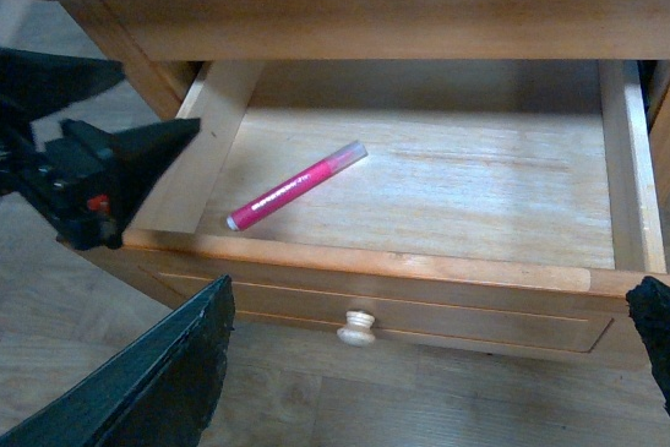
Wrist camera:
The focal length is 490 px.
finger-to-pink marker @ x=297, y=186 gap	32.1 cm
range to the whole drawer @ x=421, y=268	24.8 cm
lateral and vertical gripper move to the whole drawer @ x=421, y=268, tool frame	1.0 cm right and 9.4 cm down
